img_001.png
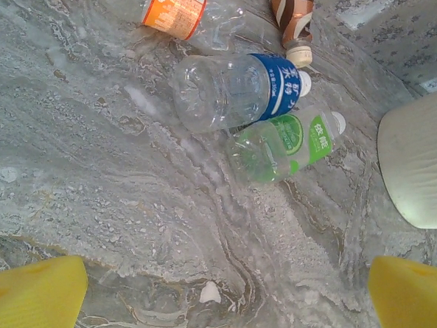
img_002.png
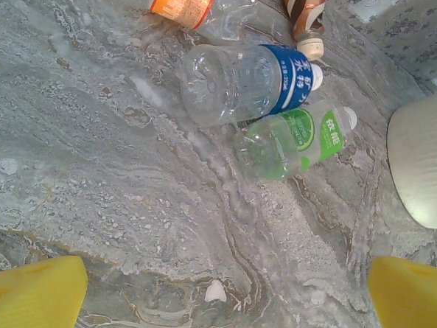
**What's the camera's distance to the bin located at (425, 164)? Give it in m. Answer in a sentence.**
The distance between the lens and the bin located at (425, 164) is 0.397 m.

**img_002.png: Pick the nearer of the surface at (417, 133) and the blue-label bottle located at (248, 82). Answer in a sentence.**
Of the surface at (417, 133) and the blue-label bottle located at (248, 82), the shallower in depth is the blue-label bottle located at (248, 82).

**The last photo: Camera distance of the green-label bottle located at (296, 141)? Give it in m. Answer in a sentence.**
Looking through the camera, the green-label bottle located at (296, 141) is about 0.253 m away.

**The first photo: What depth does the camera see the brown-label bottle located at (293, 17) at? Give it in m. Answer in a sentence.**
The brown-label bottle located at (293, 17) sits 0.359 m from the camera.

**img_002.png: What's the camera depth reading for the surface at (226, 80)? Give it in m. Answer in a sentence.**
The depth at the surface at (226, 80) is 0.218 m.

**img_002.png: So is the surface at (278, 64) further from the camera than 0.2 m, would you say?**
yes

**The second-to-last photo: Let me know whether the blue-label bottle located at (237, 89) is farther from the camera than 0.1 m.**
yes

